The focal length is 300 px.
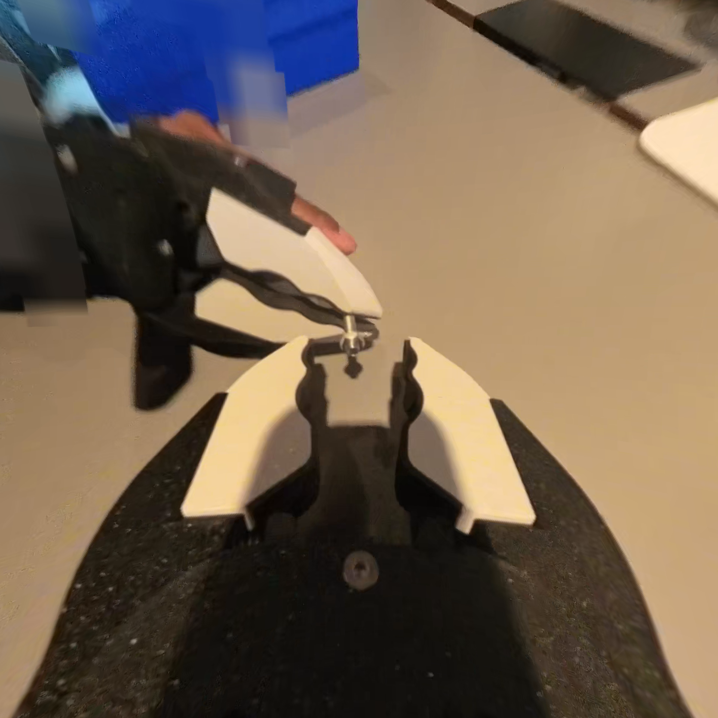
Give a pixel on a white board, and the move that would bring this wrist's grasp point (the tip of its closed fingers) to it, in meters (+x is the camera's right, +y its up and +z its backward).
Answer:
(691, 155), offset (0.248, 0.140, -0.081)

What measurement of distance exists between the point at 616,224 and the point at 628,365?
11.1cm

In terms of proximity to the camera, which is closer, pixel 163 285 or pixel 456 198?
pixel 163 285

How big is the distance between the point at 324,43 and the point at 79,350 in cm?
39.6

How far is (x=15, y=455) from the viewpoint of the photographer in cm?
18.5

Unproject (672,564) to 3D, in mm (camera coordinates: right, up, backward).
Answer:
(132, -87, -127)

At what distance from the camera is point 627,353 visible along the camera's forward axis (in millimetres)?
169

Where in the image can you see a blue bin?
(233, 50)

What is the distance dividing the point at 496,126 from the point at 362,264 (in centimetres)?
19.9

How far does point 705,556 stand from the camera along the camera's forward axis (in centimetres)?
12.7

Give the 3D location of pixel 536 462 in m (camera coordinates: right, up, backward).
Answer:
(0.042, -0.024, -0.071)

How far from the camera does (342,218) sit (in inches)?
9.79

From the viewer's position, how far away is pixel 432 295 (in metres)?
0.203

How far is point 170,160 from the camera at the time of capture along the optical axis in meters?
0.117

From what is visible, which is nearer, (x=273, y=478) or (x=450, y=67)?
(x=273, y=478)

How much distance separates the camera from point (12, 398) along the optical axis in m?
0.206

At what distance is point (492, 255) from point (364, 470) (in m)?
0.168

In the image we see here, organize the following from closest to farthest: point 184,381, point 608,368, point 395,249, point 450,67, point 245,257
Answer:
point 245,257, point 608,368, point 184,381, point 395,249, point 450,67

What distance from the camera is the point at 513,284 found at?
198mm
